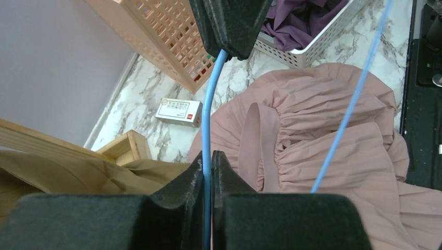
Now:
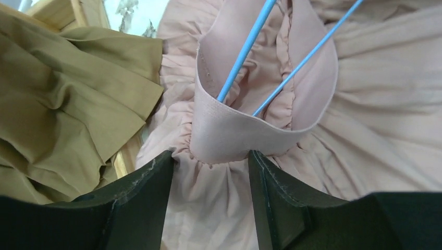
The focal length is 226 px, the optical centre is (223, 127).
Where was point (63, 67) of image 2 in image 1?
[126, 188]
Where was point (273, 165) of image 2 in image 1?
on the gripper
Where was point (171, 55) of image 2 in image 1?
hidden
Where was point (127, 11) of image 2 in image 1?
[163, 144]
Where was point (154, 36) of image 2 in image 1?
[183, 160]
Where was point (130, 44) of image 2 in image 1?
[169, 169]
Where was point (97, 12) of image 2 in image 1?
[144, 147]
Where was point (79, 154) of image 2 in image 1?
out of view
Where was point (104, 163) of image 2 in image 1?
out of view
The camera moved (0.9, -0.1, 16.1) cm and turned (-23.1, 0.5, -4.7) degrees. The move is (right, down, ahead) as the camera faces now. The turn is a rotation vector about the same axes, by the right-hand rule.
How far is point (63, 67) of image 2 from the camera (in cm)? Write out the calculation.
In image 1: (126, 188)
Lens distortion: small
Corrected for the turn = (126, 188) rotated by (23.1, -0.5, 4.7) degrees = (125, 87)
Shift in x = 125 - 63 = 62 px
Pixels from centre = 125 - 223 = -98 px
Depth = (focal length * move right - pixels from centre * move ahead) / shift = (226 * 0.9 - (-98) * 16.1) / 62 = (203.4 - (-1577.8)) / 62 = 1781.2 / 62 = 28.7 cm
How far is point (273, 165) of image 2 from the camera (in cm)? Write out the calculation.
In image 1: it moves with the camera, so can't triangulate
Estimated depth ≈ 11.3 cm
